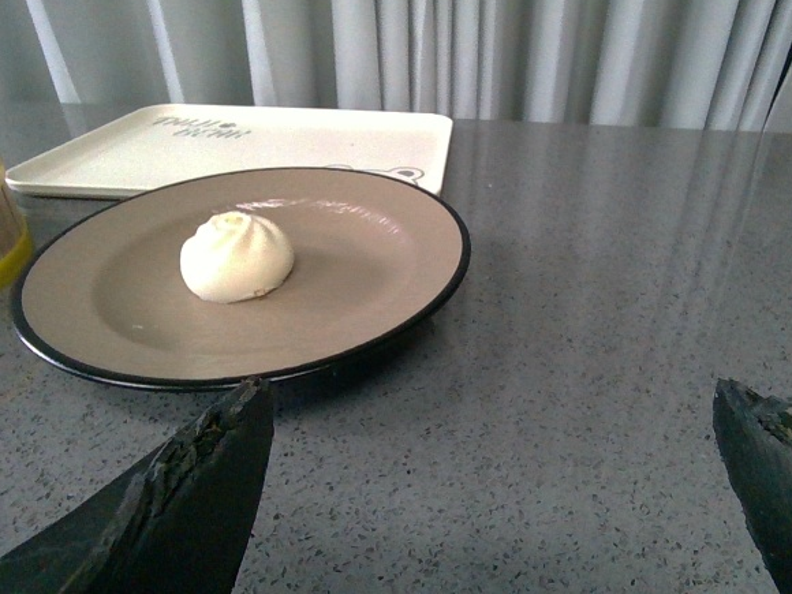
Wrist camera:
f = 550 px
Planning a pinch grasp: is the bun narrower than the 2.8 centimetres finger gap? No.
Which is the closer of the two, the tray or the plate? The plate.
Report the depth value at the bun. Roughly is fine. 27 centimetres.
